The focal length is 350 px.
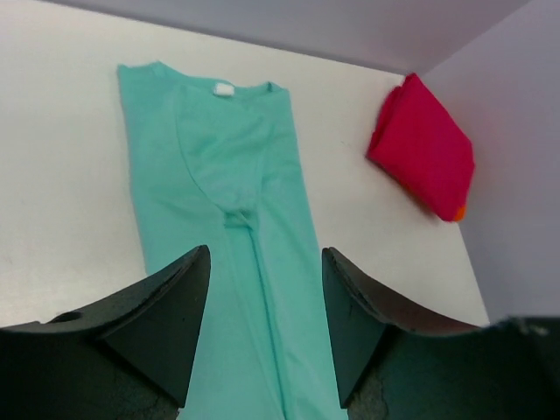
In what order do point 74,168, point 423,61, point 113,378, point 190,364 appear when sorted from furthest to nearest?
point 423,61 → point 74,168 → point 190,364 → point 113,378

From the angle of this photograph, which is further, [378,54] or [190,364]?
[378,54]

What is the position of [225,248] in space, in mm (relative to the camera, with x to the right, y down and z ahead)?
(-65, 42, 426)

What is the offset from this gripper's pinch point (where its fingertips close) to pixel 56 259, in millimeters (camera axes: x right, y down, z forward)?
(-209, 27, 180)

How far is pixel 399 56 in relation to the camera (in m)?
0.688

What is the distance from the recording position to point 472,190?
73.4 cm

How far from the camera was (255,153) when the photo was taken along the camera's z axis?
48.7 centimetres

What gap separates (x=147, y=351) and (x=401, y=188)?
0.629m

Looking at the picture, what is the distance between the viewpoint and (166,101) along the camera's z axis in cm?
43.2

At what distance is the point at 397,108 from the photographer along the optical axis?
623 mm

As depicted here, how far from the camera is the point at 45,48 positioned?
374 mm

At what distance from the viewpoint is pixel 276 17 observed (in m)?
0.502

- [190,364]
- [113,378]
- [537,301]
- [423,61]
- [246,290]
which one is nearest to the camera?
[113,378]

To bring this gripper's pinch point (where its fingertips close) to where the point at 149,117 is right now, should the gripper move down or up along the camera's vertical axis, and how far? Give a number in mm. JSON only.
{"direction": "up", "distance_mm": 134}

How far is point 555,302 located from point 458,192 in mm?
273

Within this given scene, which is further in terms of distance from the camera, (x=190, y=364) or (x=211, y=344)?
(x=211, y=344)

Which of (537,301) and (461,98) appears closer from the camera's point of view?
(537,301)

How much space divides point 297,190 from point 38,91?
13.16 inches

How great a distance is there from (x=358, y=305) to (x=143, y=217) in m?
0.344

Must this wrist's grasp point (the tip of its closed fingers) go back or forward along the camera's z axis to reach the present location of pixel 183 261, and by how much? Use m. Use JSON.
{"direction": "back", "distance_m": 0.028}

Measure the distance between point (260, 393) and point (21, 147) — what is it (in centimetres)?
36.8

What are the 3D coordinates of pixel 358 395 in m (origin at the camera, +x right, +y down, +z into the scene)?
(0.019, 0.044, 0.083)

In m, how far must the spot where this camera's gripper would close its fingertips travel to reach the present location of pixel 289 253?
0.327

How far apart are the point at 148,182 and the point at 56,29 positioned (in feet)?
0.660

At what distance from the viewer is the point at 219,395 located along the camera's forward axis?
376 millimetres

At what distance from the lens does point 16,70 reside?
353mm

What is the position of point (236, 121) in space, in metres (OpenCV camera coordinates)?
(-0.058, -0.129, 0.478)
